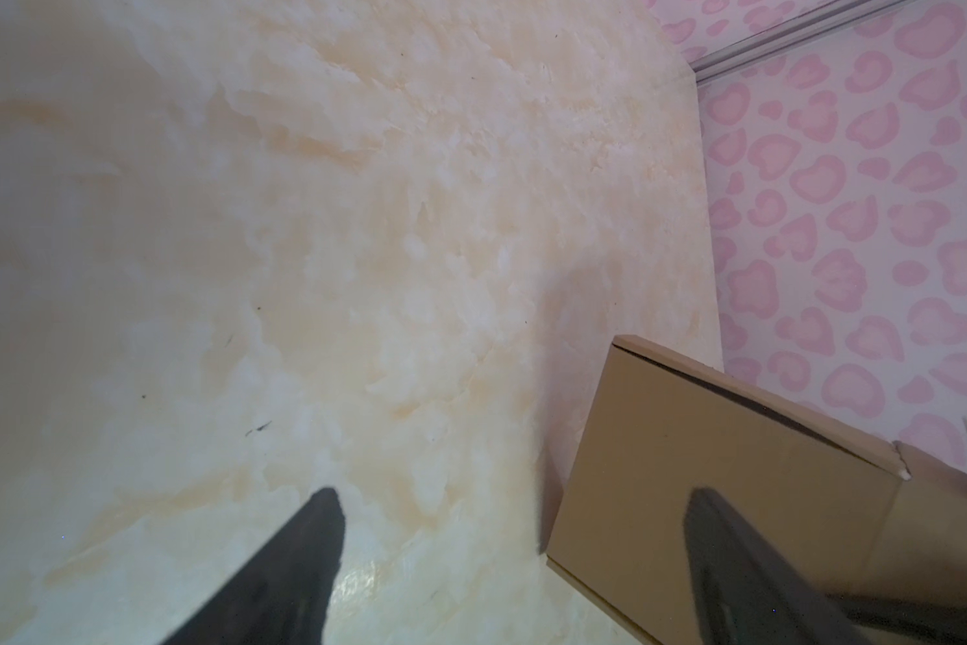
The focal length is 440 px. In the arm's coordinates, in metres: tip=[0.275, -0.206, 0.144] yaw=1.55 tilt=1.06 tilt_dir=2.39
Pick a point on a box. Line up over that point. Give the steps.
Box: pixel (881, 522)
Spot straight below the gripper: (250, 453)
Gap right in the picture ≈ 0.204 m
Gap up in the picture ≈ -0.035 m
Picture right, in the arm's axes = (cos(yaw), sin(yaw)) = (cos(1.55), sin(1.55)) = (0.021, 1.000)
Picture up, in the arm's axes = (-sin(yaw), cos(yaw)) = (-1.000, 0.021)
Move = gap right × picture right + gap up × picture up = 0.204 × (0.021, 1.000) + (-0.035) × (-1.000, 0.021) = (0.039, 0.203) m
New position = tip + move = (0.275, -0.206) + (0.039, 0.203) = (0.314, -0.003) m
Distance to move = √(0.039² + 0.203²) = 0.207 m
Lined up before the move (within 0.02 m)? 0.207 ≥ 0.02, so no
